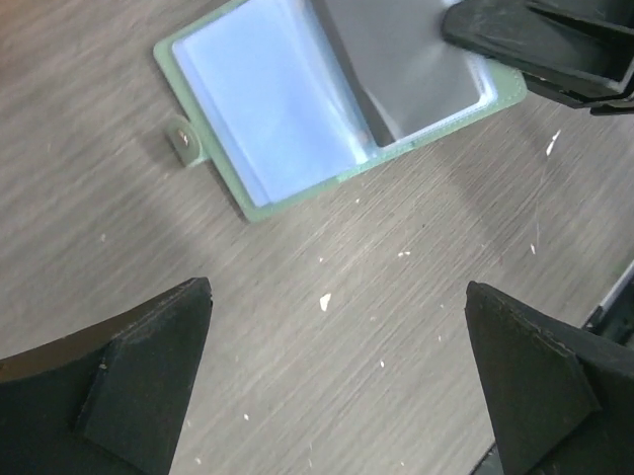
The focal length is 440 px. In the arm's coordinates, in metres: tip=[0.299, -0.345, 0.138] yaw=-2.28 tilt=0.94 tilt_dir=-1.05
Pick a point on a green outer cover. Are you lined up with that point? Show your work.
Green outer cover: at (196, 135)
Spot straight below the gripper: (254, 262)
Offset right in the image ≈ -0.034 m
Offset up in the image ≈ 0.071 m
Image right, in the arm's axes = (cos(yaw), sin(yaw)) = (cos(-2.28), sin(-2.28)) = (-0.651, -0.759)
Image up, in the arm's axes = (-sin(yaw), cos(yaw)) = (0.759, -0.651)
Move = offset right × image right + offset up × image up = -0.034 × (-0.651, -0.759) + 0.071 × (0.759, -0.651) = (0.076, -0.020) m
New position = tip + move = (0.299, -0.345) + (0.076, -0.020) = (0.375, -0.365) m
Length of the move = √(0.076² + (-0.020)²) = 0.079 m
Lined up (within 0.02 m)? 0.079 ≥ 0.02, so no
